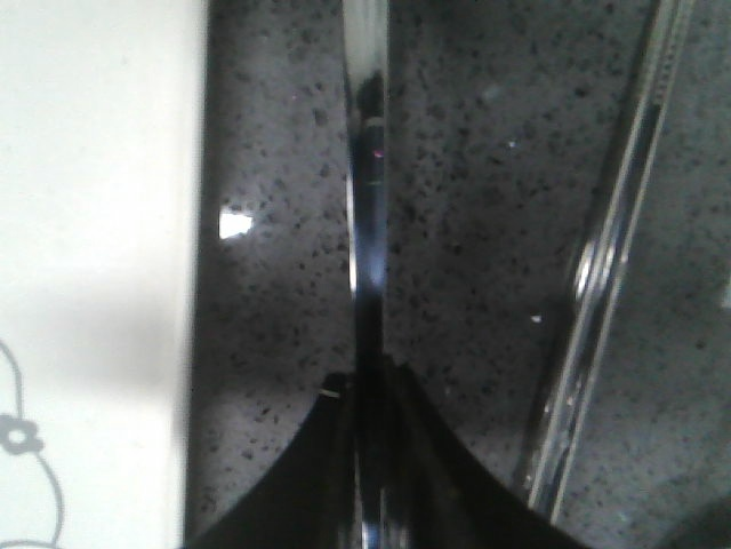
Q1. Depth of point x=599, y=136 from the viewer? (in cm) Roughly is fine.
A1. 13

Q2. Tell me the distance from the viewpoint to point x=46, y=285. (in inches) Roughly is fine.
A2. 5

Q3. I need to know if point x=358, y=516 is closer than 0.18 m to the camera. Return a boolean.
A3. True

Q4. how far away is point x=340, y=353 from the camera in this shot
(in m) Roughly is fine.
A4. 0.14

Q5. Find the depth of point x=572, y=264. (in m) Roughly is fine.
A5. 0.13

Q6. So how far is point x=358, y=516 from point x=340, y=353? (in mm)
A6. 36

